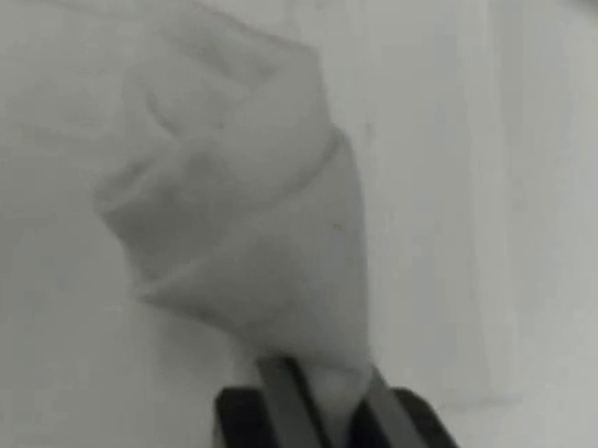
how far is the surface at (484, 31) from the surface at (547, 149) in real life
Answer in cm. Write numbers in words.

Four centimetres

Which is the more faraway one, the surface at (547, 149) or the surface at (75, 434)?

The surface at (547, 149)

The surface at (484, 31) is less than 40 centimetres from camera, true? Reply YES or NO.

YES

